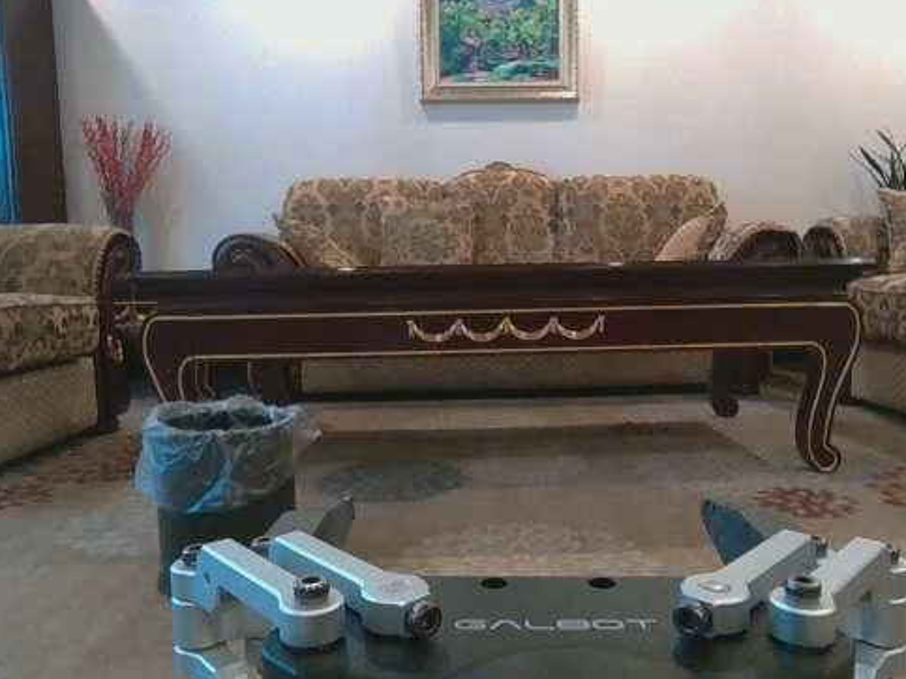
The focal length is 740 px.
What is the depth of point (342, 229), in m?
3.38
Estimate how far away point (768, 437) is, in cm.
212.7
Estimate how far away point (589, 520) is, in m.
1.45
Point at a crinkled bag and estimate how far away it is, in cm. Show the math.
Position in the image: (212, 456)
Endpoints: (139, 462), (307, 446)
Span in pixels = √((307 - 139)² + (462 - 446)²) = 169 px
Actual span ≈ 26.0 cm
Depth = focal length · actual span / span in pixels = 740 · 26.0 / 169 = 113.8 cm
